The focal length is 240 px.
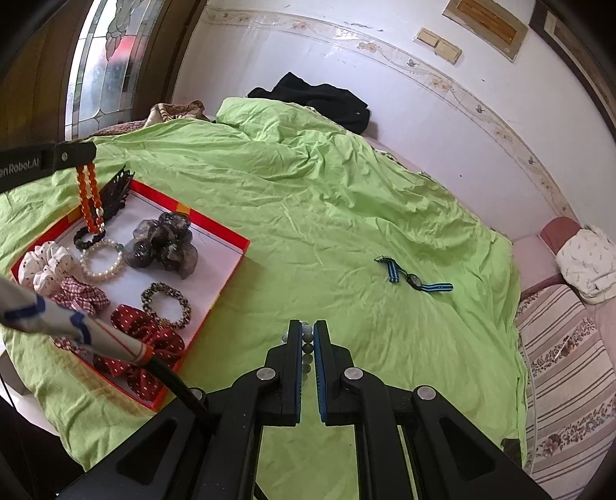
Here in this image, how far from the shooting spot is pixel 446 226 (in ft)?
1.823

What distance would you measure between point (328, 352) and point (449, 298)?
56.0cm

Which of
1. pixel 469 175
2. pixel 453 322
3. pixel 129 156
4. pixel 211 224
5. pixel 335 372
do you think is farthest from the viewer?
pixel 469 175

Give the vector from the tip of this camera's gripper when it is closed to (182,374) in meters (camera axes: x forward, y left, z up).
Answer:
(0.070, 0.125, -0.075)

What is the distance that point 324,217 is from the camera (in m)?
0.517

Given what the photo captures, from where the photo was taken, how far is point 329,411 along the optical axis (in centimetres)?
6.5

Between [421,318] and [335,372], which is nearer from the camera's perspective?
[335,372]

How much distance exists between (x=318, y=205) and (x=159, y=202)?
361mm

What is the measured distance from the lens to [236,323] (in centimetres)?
27.4

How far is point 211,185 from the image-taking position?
1.422 ft

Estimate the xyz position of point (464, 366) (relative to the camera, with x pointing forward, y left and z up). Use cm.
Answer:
(37.7, -33.4, -21.1)

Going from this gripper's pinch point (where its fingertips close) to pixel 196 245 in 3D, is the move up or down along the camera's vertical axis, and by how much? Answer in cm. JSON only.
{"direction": "up", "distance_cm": 6.5}

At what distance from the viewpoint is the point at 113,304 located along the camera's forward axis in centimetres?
19.9

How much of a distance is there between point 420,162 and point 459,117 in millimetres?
254

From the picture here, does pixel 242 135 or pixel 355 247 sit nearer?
pixel 355 247

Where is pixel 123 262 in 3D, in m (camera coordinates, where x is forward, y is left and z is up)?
(0.235, 0.229, 0.004)

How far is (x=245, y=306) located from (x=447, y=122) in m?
0.891

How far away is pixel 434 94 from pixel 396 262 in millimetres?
657

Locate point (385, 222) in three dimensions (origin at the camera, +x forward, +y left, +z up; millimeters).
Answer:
(568, -207, 109)

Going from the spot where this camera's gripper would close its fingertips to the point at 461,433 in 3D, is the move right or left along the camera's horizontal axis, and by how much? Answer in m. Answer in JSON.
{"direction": "right", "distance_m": 0.046}

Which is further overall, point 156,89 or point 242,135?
point 156,89

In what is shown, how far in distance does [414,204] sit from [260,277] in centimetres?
45.2

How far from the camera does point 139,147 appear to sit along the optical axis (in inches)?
16.49

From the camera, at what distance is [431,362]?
1.190 feet

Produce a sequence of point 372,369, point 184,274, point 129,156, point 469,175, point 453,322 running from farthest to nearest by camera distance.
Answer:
point 469,175 > point 453,322 > point 129,156 > point 372,369 > point 184,274

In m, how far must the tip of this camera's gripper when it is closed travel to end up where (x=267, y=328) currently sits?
0.171

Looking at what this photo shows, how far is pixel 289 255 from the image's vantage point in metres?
0.397
